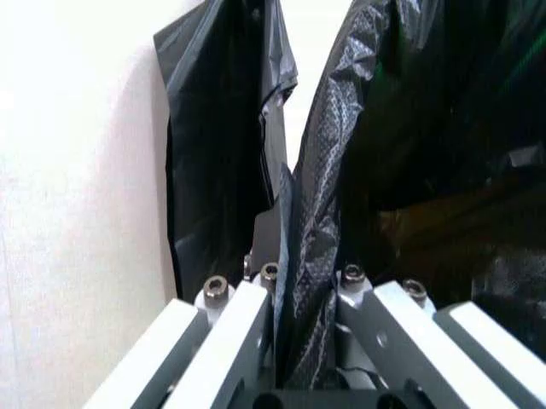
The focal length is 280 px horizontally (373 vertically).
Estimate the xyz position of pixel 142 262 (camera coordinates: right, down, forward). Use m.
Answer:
(-0.173, 0.056, 0.365)

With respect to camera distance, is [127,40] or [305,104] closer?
[127,40]

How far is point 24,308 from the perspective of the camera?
0.991 ft

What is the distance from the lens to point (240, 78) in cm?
34.2

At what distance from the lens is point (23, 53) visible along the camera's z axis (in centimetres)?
26.8

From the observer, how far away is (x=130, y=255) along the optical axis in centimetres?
35.5

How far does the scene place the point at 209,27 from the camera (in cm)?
30.9

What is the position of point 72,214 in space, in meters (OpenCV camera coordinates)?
(-0.227, 0.007, 0.312)

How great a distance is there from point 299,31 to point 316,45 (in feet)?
0.120

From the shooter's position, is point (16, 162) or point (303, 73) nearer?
point (16, 162)

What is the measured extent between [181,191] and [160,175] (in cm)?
6.6

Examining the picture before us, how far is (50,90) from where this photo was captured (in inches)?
11.15

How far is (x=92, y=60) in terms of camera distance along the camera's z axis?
0.298 m

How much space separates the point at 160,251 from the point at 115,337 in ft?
0.330

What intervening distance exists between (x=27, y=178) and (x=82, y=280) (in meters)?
0.102

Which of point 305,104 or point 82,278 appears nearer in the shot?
point 82,278

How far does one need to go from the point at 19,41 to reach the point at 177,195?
182 millimetres

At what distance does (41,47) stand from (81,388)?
302mm

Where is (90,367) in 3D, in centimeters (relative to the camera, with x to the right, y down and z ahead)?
(-23.2, 15.4, 35.1)

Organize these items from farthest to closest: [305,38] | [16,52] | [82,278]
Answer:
1. [305,38]
2. [82,278]
3. [16,52]

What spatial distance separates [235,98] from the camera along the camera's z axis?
0.342 metres

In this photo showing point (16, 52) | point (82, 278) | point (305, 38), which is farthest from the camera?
point (305, 38)

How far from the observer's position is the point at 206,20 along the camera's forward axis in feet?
1.016
